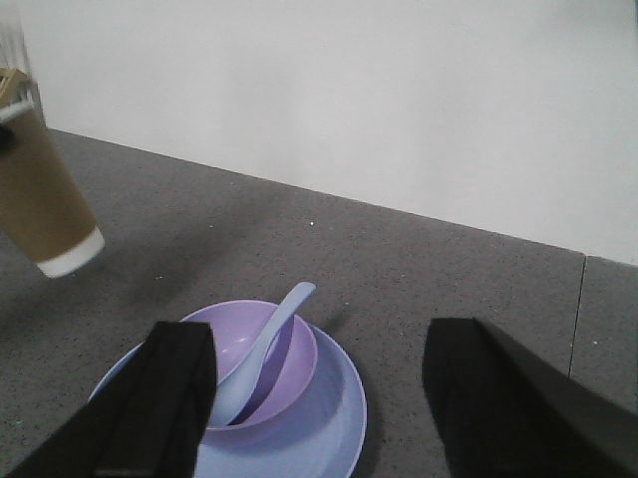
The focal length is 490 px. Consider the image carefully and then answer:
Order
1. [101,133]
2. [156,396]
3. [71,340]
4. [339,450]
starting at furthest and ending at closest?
[101,133], [71,340], [339,450], [156,396]

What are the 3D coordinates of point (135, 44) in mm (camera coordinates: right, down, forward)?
(-295, -286, 795)

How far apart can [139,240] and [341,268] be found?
0.900ft

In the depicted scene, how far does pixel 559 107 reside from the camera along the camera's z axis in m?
0.55

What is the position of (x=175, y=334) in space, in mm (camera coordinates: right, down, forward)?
(-30, 23, 103)

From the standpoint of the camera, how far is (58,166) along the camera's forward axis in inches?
15.01

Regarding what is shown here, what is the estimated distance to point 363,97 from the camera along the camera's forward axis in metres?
0.65

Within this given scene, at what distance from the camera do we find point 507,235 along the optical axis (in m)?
0.65

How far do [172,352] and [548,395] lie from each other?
6.6 centimetres

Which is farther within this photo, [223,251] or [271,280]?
[223,251]

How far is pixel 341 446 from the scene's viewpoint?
384 millimetres

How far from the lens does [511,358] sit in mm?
88

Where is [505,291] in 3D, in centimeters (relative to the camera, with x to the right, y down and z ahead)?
(20.9, 7.7, 55.5)

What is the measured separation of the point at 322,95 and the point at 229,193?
210 mm

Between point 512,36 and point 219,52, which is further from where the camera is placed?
point 219,52

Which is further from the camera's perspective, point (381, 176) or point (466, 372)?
point (381, 176)

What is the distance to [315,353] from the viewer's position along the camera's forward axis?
0.40 metres

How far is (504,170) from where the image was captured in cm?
61.1

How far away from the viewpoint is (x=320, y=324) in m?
0.51

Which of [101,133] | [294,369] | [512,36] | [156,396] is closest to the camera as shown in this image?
[156,396]

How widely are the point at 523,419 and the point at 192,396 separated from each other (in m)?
0.06

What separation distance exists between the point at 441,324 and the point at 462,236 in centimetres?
56.4
